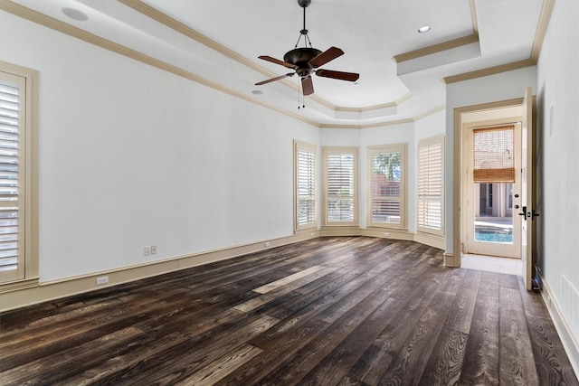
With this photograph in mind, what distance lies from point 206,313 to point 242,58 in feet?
11.6

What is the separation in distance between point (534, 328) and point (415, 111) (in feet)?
16.0

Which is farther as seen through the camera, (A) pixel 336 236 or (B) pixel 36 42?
(A) pixel 336 236

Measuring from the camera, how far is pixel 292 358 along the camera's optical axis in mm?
2125

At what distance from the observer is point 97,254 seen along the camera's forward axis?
3549 millimetres

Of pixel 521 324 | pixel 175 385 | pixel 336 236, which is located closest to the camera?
pixel 175 385

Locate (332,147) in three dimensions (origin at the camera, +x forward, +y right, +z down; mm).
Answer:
(7855, 1105, -1163)

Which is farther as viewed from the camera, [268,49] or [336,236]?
[336,236]

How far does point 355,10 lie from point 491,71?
7.74 feet

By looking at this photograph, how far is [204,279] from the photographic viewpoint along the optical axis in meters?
3.99

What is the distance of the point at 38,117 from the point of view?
3.10 meters

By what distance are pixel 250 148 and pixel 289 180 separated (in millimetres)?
1372

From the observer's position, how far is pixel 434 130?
6324 mm

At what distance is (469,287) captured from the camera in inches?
146

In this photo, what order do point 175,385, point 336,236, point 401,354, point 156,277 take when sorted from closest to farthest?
point 175,385 → point 401,354 → point 156,277 → point 336,236

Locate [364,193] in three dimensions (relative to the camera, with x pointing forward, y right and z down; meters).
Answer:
(7.87, 1.92, 0.00)

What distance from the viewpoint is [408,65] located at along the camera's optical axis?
14.6 feet

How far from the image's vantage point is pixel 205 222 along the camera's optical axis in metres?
4.89

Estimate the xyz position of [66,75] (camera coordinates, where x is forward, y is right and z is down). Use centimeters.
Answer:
(330, -241, -127)

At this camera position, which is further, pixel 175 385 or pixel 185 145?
pixel 185 145

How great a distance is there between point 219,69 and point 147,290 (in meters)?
3.07

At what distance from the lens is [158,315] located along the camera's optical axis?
113 inches

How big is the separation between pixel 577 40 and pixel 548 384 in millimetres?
2227
